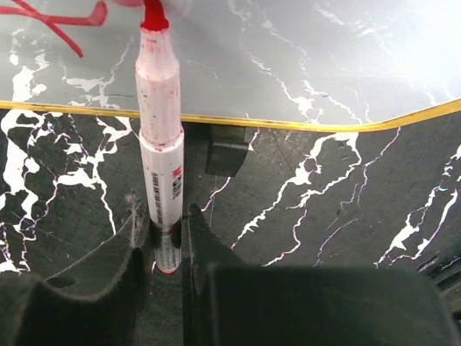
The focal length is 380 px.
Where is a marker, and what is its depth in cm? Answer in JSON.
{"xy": [158, 66], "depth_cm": 7.3}
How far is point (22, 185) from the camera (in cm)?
19.6
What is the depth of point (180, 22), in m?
0.075
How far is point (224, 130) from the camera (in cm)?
14.4
